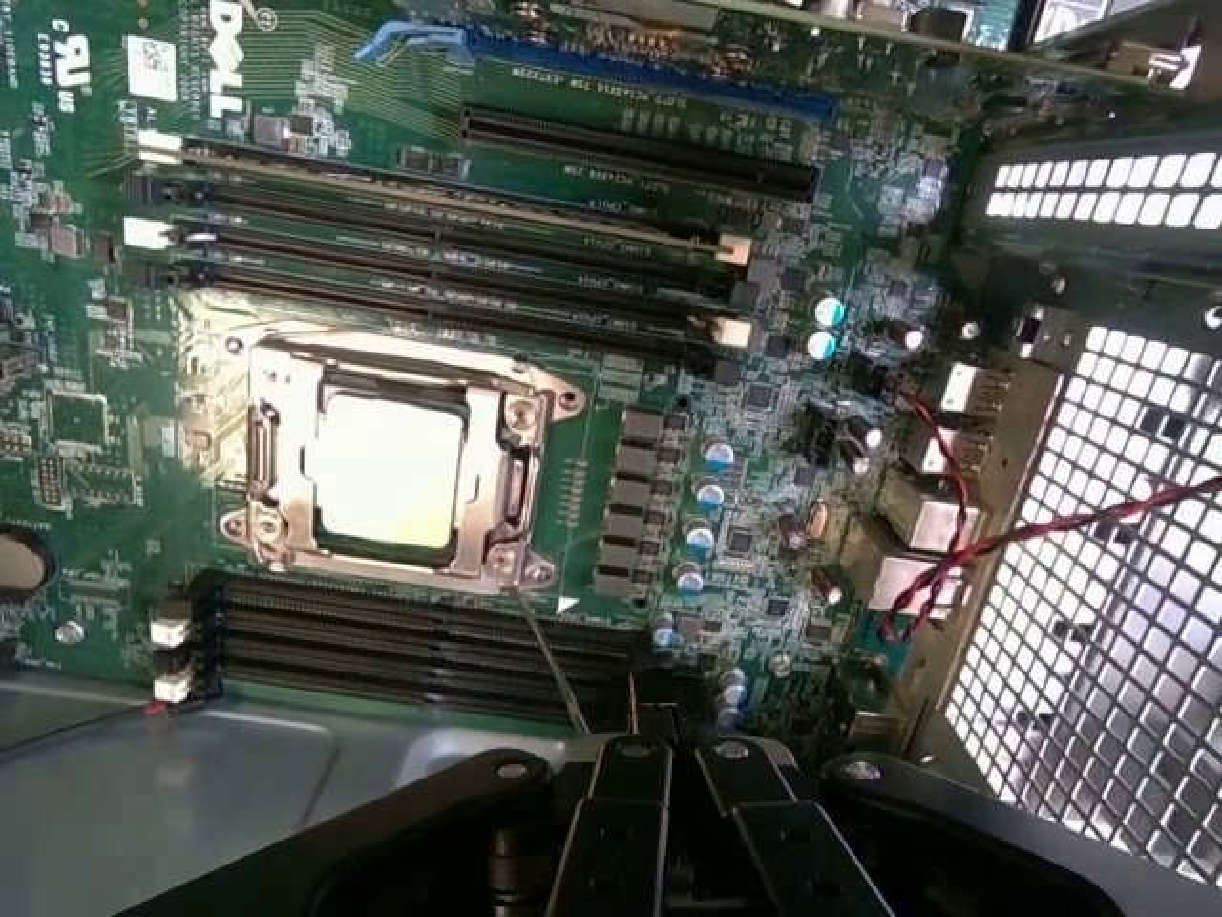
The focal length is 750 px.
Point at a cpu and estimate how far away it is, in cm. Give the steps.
Pixel: (386, 459)
Endpoints: (308, 461), (454, 482)
Size in the image = sqrt((454 - 308)^2 + (482 - 461)^2) = 148 px
Actual size ≈ 4.2 cm
Depth = focal length * actual size / size in the image = 750 * 4.2 / 148 = 21.3 cm
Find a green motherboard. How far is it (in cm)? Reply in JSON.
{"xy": [764, 411], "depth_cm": 21.7}
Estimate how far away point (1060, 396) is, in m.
0.178
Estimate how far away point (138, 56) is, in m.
0.184
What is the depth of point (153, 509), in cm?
22.6
